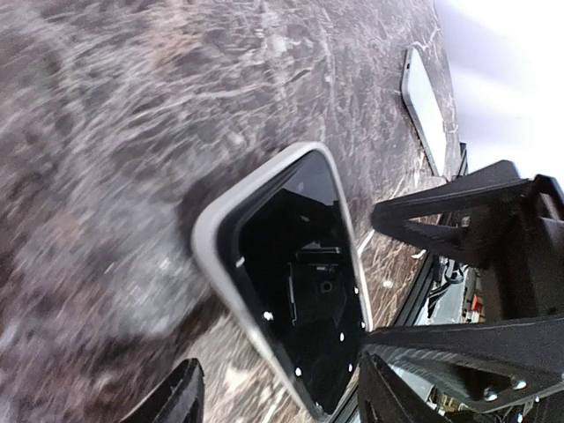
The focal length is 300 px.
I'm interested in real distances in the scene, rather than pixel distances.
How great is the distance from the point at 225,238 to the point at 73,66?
73 mm

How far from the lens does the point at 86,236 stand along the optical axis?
0.244ft

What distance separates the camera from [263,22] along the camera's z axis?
114 millimetres

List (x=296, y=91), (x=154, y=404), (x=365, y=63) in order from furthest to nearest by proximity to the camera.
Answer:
(x=365, y=63) → (x=296, y=91) → (x=154, y=404)

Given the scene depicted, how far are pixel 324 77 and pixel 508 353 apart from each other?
0.15 m

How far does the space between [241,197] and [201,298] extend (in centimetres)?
4.0

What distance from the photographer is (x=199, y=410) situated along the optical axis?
0.08 metres

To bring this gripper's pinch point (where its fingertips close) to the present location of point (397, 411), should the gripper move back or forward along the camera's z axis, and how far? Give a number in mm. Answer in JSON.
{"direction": "back", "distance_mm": 35}

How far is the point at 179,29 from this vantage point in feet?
0.29

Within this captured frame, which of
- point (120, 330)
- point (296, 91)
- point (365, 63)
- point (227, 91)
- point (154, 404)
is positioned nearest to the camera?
point (154, 404)

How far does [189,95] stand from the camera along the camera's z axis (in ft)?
0.31

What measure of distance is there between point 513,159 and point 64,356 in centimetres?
70.0

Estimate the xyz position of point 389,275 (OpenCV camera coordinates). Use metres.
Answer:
(0.095, 0.052, 0.237)

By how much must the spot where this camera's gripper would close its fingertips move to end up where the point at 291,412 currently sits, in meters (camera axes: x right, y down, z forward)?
(0.008, 0.068, 0.065)

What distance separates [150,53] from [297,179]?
7.4 centimetres

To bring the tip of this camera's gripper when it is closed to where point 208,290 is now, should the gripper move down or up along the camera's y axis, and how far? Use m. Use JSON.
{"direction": "up", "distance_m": 0.025}

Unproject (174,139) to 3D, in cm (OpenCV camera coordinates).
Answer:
(-3.2, -2.4, 9.3)

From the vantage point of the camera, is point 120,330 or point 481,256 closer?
point 120,330

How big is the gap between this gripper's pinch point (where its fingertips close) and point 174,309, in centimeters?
4.3

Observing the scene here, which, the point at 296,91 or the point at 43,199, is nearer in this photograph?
the point at 43,199

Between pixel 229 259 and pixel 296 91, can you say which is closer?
pixel 229 259

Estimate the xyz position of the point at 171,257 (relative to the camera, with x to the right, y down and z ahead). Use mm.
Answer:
(-34, 15, 96)

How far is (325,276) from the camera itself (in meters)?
0.14

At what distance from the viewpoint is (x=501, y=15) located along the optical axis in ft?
1.10

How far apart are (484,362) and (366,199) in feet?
0.43

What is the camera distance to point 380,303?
0.23m

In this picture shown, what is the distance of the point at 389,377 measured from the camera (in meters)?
0.07
